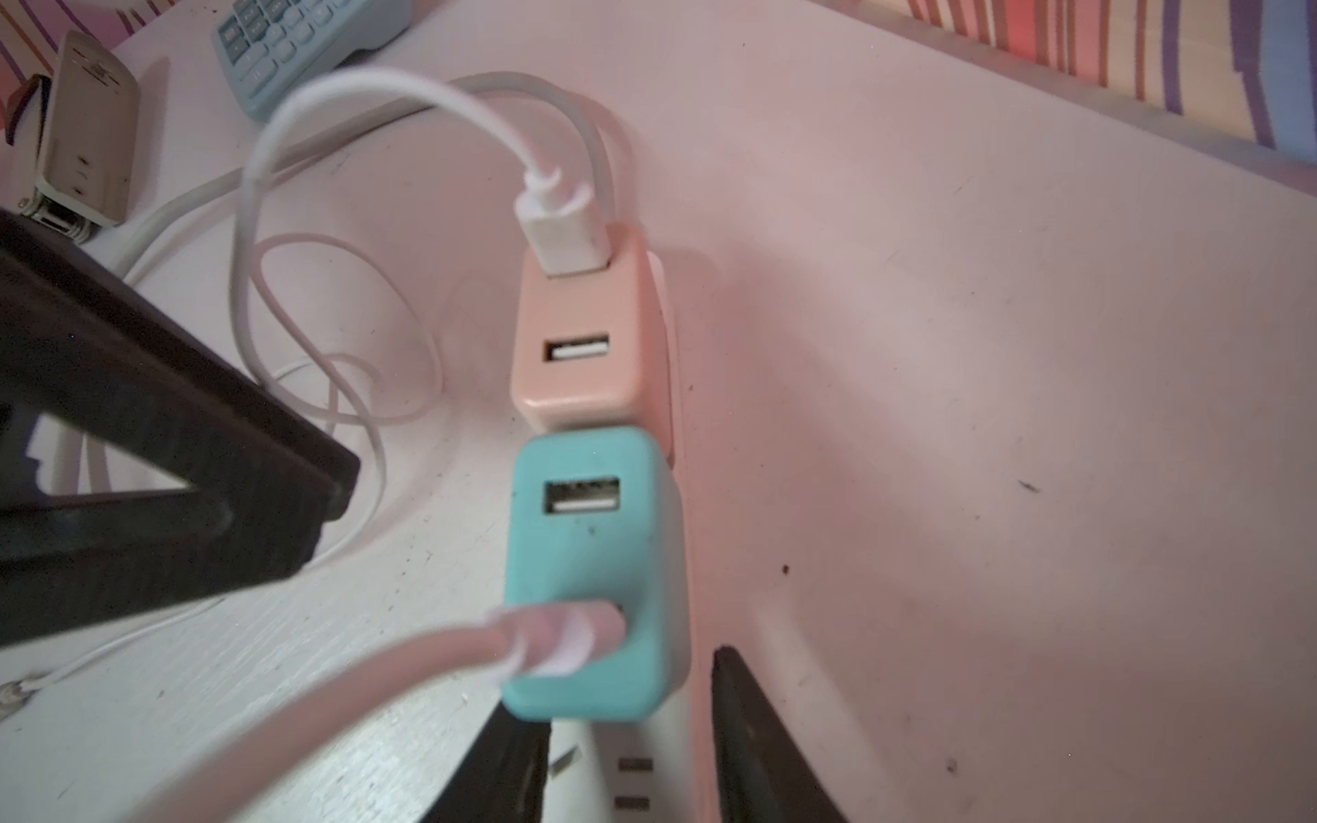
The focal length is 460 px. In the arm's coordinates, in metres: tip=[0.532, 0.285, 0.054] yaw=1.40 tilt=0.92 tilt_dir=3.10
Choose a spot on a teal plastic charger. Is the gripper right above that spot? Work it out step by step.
Teal plastic charger: at (592, 568)
Where the gripper would land: (639, 673)
Gap right in the image ≈ -0.004 m
Gap up in the image ≈ 0.016 m
Image right, in the arm's axes = (cos(yaw), sin(yaw)) = (cos(1.40), sin(1.40)) = (0.170, 0.985)
Image up, in the arm's axes = (-sin(yaw), cos(yaw)) = (-0.985, 0.170)
Move = gap right · image right + gap up · image up = -0.004 · (0.170, 0.985) + 0.016 · (-0.985, 0.170) = (-0.016, -0.001) m
New position = tip + move = (0.532, 0.285) + (-0.016, -0.001) = (0.516, 0.284) m
Length of the move = √((-0.016)² + (-0.001)²) = 0.016 m
Lined up (within 0.02 m)? 0.016 < 0.02, so yes
